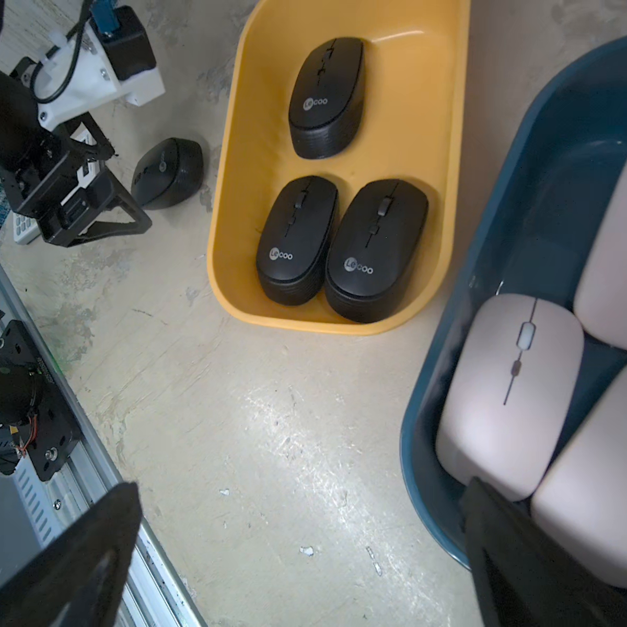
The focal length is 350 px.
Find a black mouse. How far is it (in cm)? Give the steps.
Position in the image: (328, 94)
Edge pixels: (322, 157), (331, 40)
Apparent size = sqrt((331 - 322)^2 + (157 - 40)^2) = 117 px
Actual size: about 9.0 cm
Depth = focal length * actual size / apparent size = 350 * 9.0 / 117 = 26.9 cm
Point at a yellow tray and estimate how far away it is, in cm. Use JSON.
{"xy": [415, 35], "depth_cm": 27.2}
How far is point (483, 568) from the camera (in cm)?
9.0
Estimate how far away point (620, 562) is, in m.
0.170
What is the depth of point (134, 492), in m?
0.097
